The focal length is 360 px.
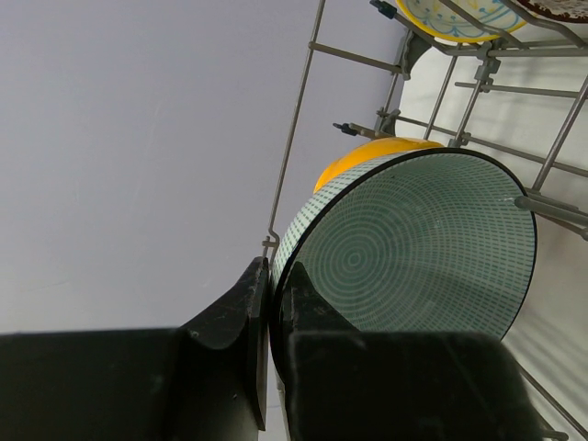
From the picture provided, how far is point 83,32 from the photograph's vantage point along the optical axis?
0.396m

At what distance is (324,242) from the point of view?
15.4 cm

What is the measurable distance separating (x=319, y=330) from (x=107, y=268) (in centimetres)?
46.3

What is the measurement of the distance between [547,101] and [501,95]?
0.154ft

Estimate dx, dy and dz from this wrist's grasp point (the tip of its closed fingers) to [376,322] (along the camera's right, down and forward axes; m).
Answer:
(0.044, 0.030, 0.022)

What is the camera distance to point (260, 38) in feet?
1.427

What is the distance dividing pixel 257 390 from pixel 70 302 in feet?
1.592

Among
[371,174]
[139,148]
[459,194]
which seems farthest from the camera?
[139,148]

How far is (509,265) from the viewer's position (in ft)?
0.496

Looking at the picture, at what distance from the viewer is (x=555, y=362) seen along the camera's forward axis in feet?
0.750

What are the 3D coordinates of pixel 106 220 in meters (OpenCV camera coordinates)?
(-0.238, -0.006, 0.448)

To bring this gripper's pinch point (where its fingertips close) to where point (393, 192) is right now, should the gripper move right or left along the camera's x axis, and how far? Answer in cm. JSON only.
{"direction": "right", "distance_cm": 4.7}

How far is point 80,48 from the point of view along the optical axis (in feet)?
1.309

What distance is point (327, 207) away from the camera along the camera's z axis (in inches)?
4.33

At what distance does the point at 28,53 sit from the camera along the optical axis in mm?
391

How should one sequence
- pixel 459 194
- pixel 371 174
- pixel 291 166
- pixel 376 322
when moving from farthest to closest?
1. pixel 291 166
2. pixel 376 322
3. pixel 459 194
4. pixel 371 174

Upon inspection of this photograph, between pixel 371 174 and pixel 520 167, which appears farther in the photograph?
pixel 520 167

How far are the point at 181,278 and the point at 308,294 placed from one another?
424 millimetres

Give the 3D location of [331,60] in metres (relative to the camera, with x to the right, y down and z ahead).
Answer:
(0.044, -0.212, 0.459)

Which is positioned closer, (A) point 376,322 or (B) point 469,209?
(B) point 469,209

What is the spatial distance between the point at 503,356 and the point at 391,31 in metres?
0.517

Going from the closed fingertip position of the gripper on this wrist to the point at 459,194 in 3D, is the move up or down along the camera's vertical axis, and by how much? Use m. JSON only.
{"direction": "up", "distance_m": 0.029}

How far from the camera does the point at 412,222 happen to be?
16.3 cm

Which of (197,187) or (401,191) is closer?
(401,191)

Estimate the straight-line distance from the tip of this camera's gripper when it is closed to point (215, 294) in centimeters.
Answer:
38.2

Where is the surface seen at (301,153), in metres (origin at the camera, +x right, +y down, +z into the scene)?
(0.007, -0.096, 0.481)

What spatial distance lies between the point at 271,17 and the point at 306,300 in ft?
1.423
